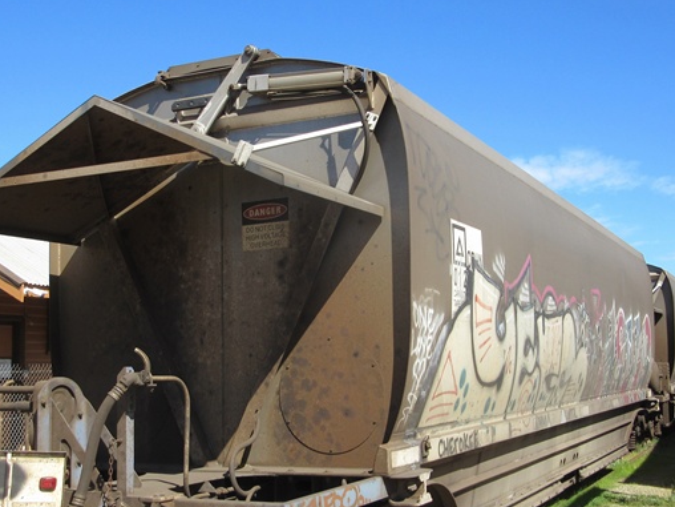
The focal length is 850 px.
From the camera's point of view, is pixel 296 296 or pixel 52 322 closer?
pixel 296 296

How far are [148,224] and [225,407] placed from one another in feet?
4.83

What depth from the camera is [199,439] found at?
587cm

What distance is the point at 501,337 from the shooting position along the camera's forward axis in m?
6.81

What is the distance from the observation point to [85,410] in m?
4.58

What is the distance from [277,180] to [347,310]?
3.58 feet

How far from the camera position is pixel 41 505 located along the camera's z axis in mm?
4220

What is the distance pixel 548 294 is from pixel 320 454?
11.6 feet

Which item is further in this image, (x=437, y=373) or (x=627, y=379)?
(x=627, y=379)

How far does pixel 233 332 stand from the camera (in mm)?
5895

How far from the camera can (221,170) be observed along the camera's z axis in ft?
19.8

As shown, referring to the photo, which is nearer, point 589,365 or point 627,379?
point 589,365

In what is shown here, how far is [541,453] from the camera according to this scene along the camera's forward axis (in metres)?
8.38

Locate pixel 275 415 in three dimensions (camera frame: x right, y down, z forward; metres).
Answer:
(-0.41, 1.08, 5.66)

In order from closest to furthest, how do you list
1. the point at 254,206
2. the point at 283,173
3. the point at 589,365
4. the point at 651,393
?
the point at 283,173, the point at 254,206, the point at 589,365, the point at 651,393

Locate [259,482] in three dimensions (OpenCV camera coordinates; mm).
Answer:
(-510, 1503, 5604)

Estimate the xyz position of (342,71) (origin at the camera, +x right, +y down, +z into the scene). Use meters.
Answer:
(0.03, -1.17, 5.50)

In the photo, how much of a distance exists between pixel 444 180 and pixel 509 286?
5.03 ft

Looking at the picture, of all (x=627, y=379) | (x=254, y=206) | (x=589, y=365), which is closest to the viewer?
(x=254, y=206)

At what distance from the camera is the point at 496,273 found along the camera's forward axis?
6.73 metres

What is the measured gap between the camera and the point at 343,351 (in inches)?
214

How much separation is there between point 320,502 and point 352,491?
33 cm

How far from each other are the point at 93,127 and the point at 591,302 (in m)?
6.66
